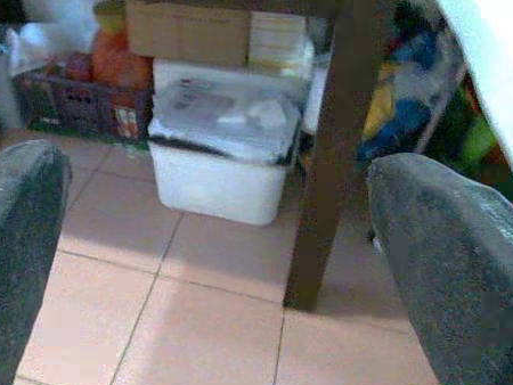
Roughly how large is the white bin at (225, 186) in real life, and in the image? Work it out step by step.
True span ≈ 28.0 cm
Opposite edges: (157, 175), (280, 196)
Span in pixels = √((280 - 157)² + (196 - 175)²) = 125 px
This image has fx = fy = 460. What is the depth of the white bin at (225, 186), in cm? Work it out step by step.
Depth = focal length · true span / span in pixels = 460 · 28.0 / 125 = 103.0 cm
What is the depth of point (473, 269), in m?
0.067
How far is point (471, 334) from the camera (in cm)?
6.8
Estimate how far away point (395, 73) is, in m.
0.899
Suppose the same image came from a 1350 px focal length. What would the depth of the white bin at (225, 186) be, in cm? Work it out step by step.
Depth = focal length · true span / span in pixels = 1350 · 28.0 / 125 = 302.4 cm
